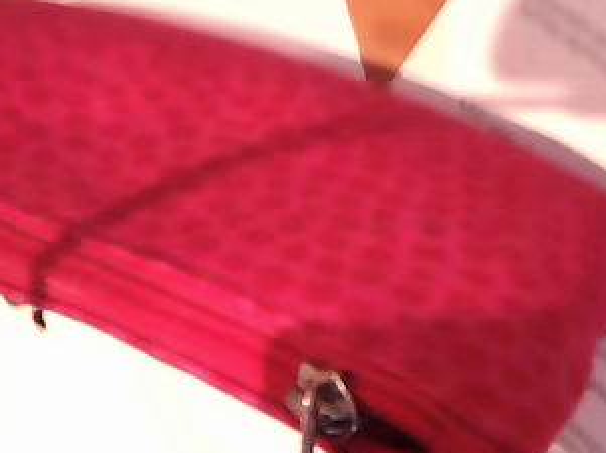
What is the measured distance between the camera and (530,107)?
252 millimetres

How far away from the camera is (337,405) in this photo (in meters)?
0.12

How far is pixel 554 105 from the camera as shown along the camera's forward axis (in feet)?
0.82

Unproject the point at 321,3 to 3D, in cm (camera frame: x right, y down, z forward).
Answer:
(0.5, -6.7, 28.2)

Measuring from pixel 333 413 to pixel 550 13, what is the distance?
0.533 feet

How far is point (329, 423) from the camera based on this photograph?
0.411ft

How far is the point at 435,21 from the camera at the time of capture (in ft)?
0.87

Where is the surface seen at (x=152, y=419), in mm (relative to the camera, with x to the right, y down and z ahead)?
(-52, 67, 310)

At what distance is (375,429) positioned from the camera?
12.9cm

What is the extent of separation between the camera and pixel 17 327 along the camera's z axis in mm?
341

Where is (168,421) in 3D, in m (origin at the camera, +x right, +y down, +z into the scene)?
(-0.046, 0.067, 0.308)

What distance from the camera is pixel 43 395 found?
335 millimetres

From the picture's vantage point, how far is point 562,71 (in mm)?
248
